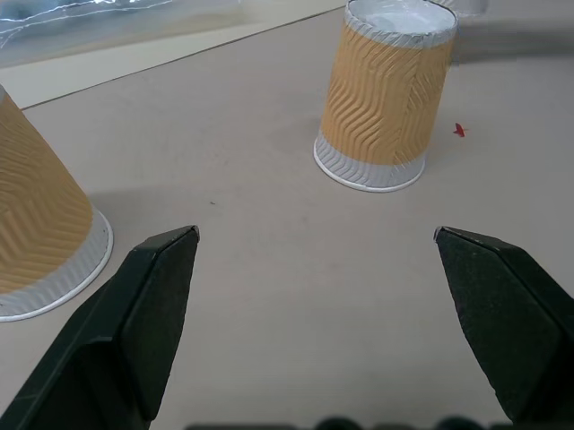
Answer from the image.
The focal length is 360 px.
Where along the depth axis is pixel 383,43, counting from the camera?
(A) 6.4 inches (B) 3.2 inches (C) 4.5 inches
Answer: (A) 6.4 inches
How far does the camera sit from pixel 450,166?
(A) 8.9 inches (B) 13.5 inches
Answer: (A) 8.9 inches
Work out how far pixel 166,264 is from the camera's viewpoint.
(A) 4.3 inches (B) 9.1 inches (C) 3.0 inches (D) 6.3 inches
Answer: (C) 3.0 inches
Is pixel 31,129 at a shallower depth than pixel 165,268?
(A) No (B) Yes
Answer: (A) No
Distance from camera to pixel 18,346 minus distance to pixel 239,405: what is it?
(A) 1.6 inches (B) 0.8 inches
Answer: (B) 0.8 inches
